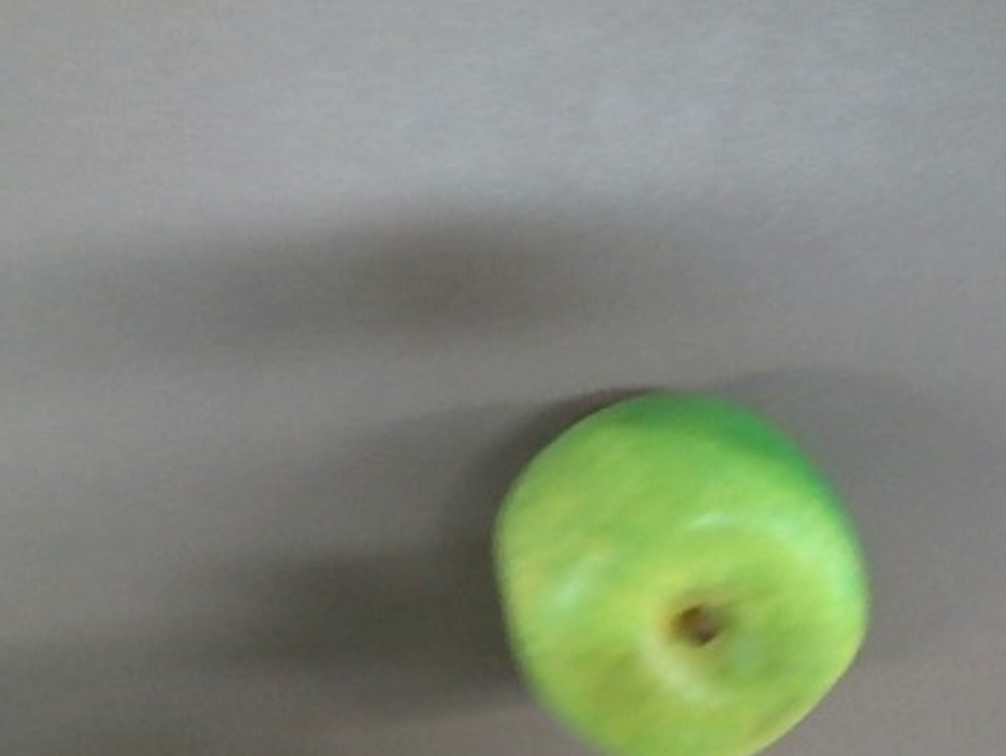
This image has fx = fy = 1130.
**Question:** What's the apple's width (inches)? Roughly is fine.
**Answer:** Roughly 3 inches.

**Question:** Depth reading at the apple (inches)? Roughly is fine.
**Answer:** Roughly 9 inches.

